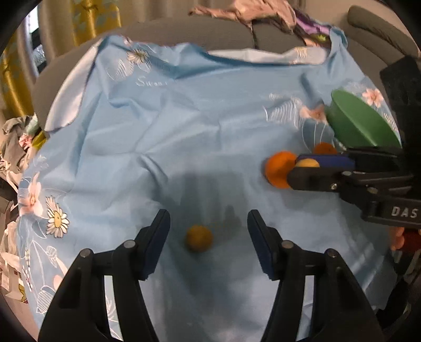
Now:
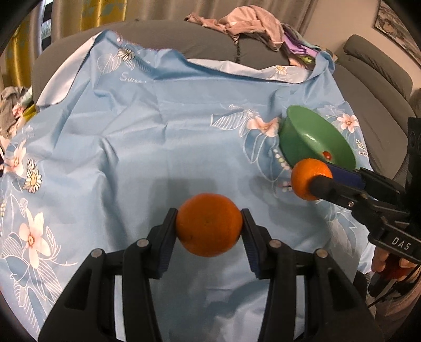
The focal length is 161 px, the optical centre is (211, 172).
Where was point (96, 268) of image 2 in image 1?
on the gripper
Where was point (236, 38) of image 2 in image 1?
[249, 25]
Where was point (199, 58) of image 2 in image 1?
[219, 49]
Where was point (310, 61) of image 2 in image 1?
[325, 39]
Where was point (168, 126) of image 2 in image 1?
[222, 127]
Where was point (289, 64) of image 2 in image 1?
[304, 44]
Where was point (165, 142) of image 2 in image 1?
[223, 147]
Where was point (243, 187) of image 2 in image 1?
hidden
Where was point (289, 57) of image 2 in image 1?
[304, 37]
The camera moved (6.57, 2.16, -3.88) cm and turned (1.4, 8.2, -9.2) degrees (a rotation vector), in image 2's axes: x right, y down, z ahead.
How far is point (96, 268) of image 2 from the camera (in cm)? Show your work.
In image 1: it moves with the camera, so can't triangulate
Depth by eye ≈ 4.9 cm
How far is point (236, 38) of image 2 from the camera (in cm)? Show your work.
In image 1: (249, 25)
Lens distortion: too large to triangulate
Depth by eye ≈ 44.6 cm
